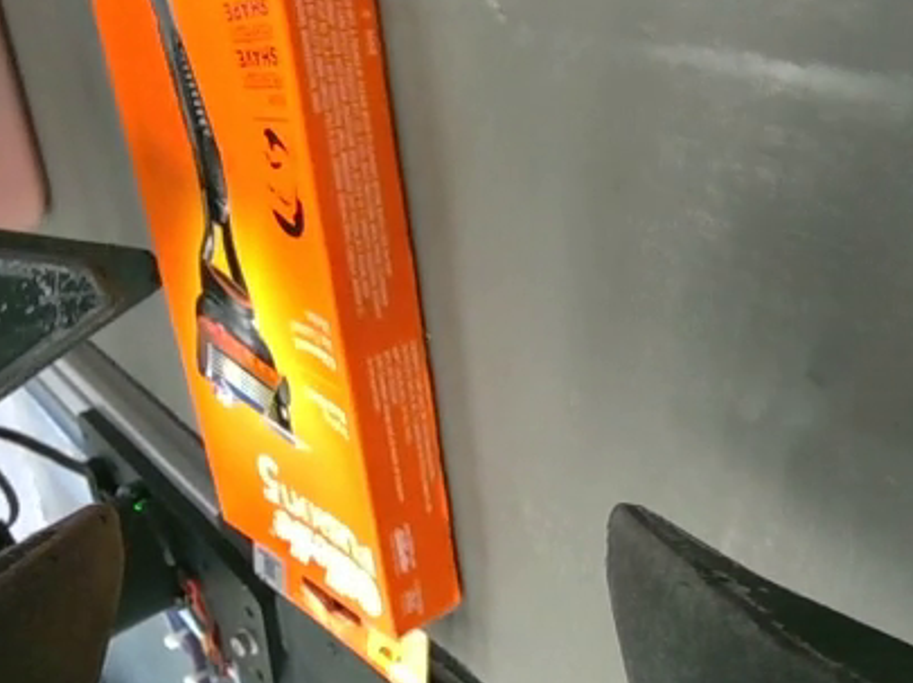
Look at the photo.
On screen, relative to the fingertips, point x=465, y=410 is higher.
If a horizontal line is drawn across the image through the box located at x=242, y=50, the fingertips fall below it.
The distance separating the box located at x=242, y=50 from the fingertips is 111 millimeters.
